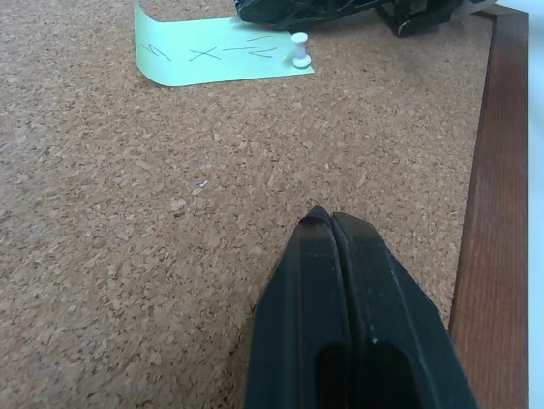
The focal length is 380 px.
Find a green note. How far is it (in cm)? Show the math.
Position in the image: (225, 48)
Opposite edges: (135, 41), (312, 69)
Size in the image = √((312 − 135)² + (69 − 41)²) = 179 px
Real size ≈ 7.4 cm
Depth = focal length × real size ÷ size in the image = 380 × 7.4 ÷ 179 = 15.7 cm
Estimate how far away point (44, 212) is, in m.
0.10
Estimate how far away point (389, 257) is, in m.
0.08
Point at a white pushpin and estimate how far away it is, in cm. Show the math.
Position in the image: (302, 60)
Opposite edges: (300, 32), (302, 67)
Size in the image = √((302 − 300)² + (67 − 32)²) = 35 px
Real size ≈ 1.4 cm
Depth = focal length × real size ÷ size in the image = 380 × 1.4 ÷ 35 = 15.2 cm
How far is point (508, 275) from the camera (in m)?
0.10
